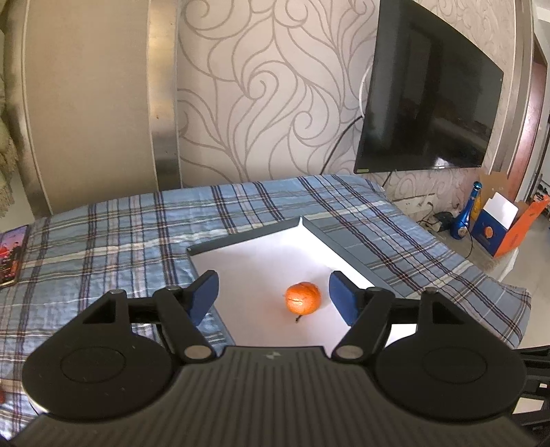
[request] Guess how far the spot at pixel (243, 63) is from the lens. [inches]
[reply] That's 19.6 inches.
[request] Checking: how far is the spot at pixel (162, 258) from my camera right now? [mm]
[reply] It's about 330 millimeters away.
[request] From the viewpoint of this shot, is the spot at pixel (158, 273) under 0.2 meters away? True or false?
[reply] false
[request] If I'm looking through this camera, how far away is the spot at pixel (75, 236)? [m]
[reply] About 0.332 meters from the camera.
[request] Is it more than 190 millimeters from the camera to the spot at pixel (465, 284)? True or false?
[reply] true
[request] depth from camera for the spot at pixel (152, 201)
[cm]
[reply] About 41.1 centimeters from the camera.
